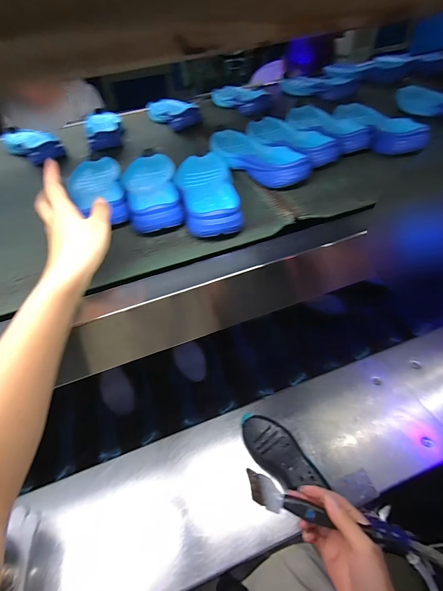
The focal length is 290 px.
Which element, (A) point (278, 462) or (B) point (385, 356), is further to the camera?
(B) point (385, 356)

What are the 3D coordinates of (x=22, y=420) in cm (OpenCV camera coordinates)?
(-16.0, 10.1, 23.5)

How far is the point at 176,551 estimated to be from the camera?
1.767 ft

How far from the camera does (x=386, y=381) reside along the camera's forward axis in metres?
0.68

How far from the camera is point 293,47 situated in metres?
1.04

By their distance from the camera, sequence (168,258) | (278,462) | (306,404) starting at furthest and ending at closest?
(306,404) > (278,462) > (168,258)

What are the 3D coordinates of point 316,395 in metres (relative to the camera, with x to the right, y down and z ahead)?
(0.219, 0.230, 0.673)

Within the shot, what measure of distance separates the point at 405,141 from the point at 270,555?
75.2 cm

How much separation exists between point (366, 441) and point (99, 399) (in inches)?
24.27

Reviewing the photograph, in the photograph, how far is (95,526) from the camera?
21.74 inches

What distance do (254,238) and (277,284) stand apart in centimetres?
32.9

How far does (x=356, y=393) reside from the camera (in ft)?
2.17

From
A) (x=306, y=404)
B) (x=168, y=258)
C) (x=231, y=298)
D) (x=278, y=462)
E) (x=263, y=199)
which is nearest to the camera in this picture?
(x=168, y=258)

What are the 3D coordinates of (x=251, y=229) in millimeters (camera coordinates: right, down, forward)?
(42, -93, 411)

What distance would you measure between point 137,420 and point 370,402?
546 millimetres

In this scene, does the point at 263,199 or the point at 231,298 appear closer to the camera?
the point at 263,199

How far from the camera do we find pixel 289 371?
775 mm

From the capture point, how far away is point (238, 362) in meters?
0.78

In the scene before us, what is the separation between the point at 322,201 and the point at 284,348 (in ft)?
1.45

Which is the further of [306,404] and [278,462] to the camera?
[306,404]

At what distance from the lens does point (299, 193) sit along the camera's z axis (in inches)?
18.36

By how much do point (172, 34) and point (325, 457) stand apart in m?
0.68

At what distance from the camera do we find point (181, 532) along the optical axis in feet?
1.81
